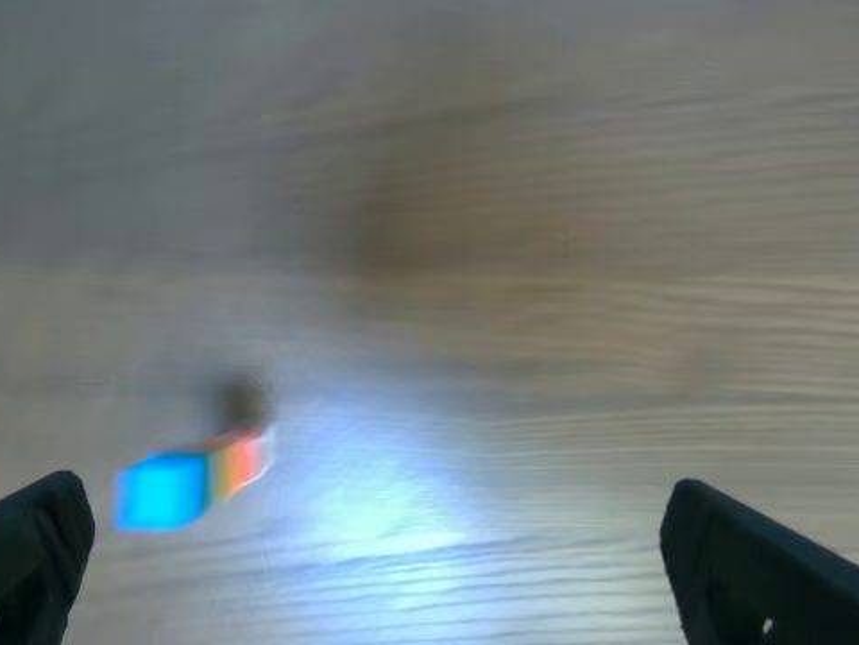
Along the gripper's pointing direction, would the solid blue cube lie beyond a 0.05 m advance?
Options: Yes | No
Yes
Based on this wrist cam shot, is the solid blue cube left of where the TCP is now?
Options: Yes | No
Yes
